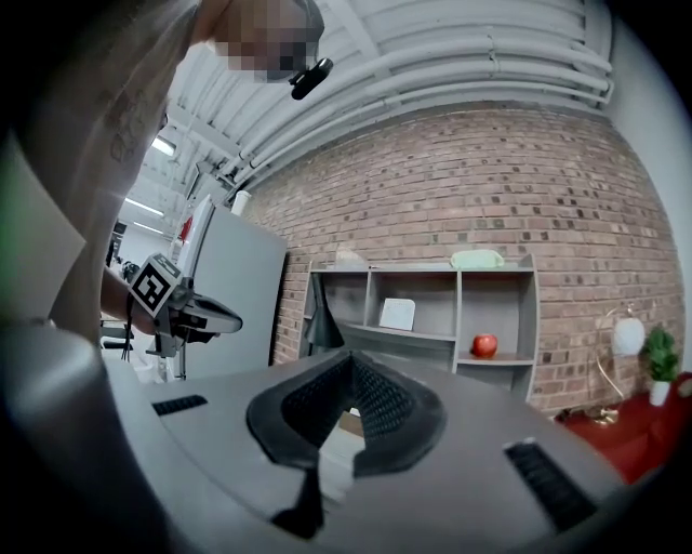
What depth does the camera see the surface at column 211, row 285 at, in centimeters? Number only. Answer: 63.0
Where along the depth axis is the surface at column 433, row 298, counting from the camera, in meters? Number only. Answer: 0.588
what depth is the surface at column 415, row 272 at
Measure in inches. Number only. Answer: 20.7
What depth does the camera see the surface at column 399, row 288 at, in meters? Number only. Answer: 0.664
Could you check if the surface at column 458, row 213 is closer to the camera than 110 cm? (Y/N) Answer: Y
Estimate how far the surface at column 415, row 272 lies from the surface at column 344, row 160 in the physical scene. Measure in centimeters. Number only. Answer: 103.6
